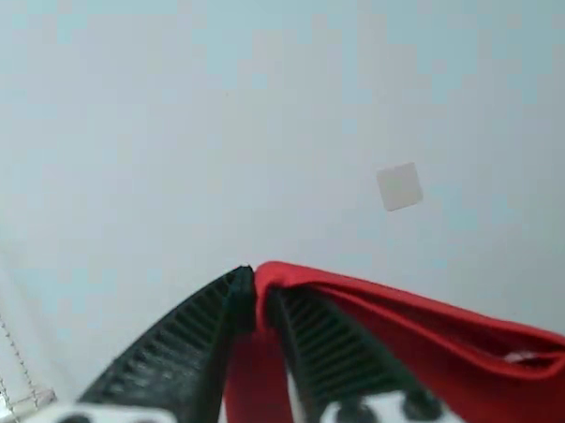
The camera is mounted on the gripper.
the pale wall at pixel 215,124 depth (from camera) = 19 in
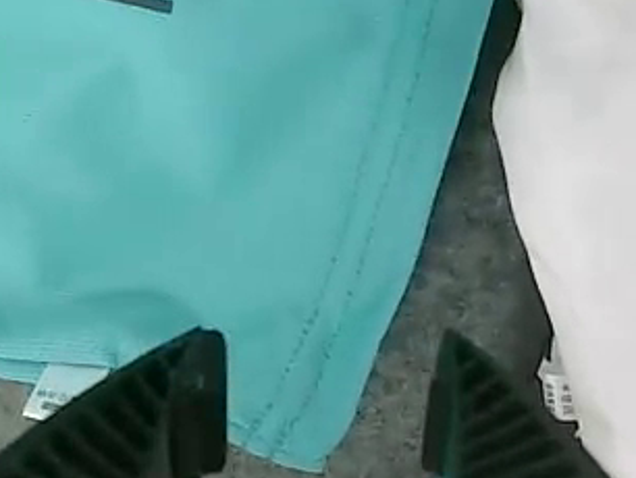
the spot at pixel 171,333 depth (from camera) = 9 in
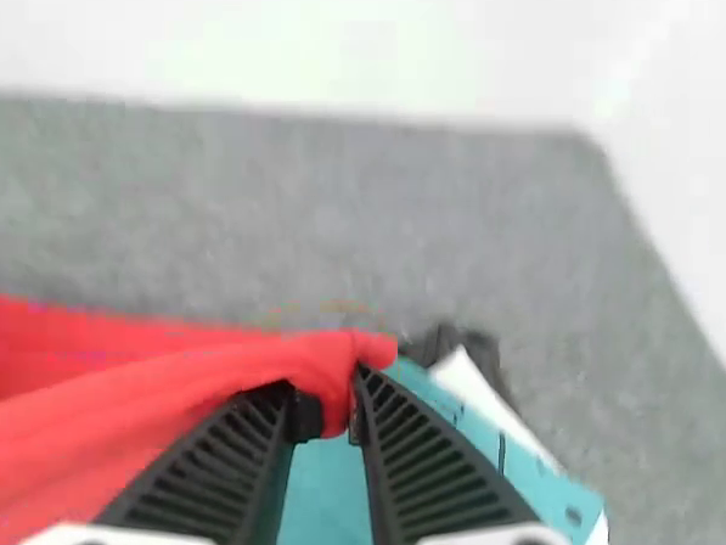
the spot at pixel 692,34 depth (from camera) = 19 in
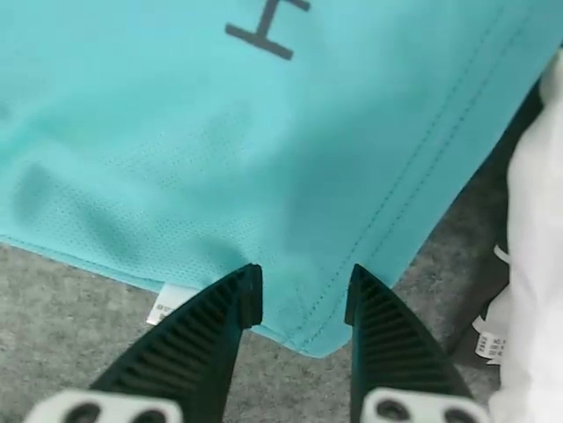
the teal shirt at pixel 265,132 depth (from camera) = 5 in
